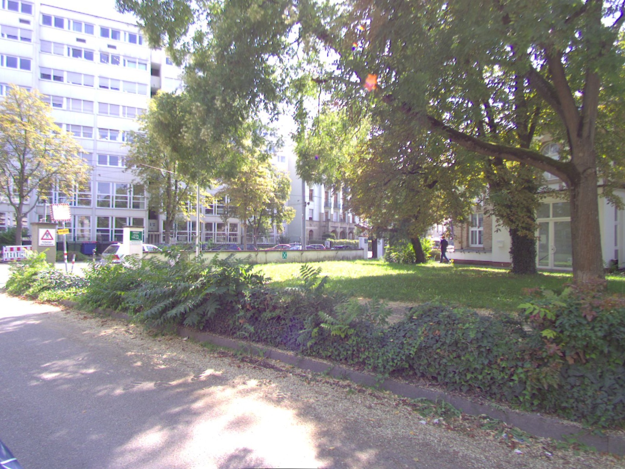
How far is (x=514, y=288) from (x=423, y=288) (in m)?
2.00

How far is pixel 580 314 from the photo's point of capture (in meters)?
6.56

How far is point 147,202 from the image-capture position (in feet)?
143

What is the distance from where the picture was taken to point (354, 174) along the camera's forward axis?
14.7 meters

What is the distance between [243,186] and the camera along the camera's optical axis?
24163 mm

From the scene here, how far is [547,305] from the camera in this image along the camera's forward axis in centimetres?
725

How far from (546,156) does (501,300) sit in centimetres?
303

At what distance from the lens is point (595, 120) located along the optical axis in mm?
7914

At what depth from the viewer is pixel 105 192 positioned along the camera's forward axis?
4551 centimetres

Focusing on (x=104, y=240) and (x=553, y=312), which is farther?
(x=104, y=240)

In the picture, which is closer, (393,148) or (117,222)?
(393,148)

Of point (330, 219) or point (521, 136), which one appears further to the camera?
point (330, 219)

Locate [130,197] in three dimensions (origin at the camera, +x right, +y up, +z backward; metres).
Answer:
(-20.60, 4.12, -42.82)

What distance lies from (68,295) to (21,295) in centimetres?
237

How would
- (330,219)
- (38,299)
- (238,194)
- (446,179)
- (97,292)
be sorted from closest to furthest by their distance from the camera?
(97,292), (38,299), (446,179), (238,194), (330,219)

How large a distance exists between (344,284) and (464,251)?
57.0 feet

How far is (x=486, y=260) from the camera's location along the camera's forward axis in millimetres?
23246

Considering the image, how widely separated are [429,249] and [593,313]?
17.6 m

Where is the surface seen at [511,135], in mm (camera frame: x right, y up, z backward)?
(6060, 2964, -12390)

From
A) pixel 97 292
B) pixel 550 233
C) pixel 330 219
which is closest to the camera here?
pixel 97 292

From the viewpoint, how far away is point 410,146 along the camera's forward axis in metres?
13.3

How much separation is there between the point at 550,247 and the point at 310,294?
51.3ft

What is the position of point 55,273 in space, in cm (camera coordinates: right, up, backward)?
(-681, -100, -988)
